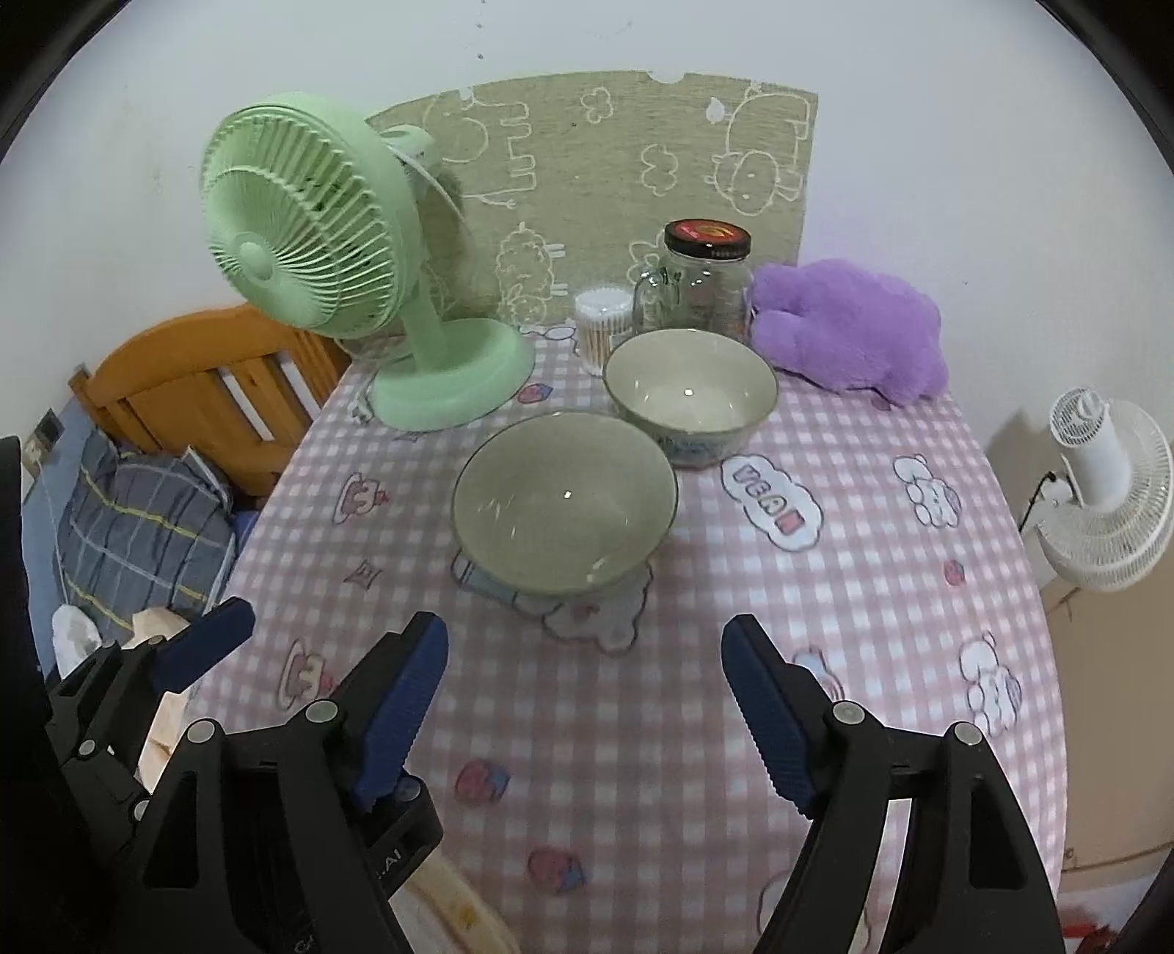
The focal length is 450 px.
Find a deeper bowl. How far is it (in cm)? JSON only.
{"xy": [690, 396], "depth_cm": 34.6}
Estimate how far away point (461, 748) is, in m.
0.23
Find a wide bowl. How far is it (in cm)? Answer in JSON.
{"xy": [563, 503], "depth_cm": 29.6}
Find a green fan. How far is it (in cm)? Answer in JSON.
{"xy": [330, 243], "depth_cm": 20.5}
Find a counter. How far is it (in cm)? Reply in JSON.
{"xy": [843, 587], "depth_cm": 27.0}
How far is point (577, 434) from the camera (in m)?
0.28
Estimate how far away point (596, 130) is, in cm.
30.9
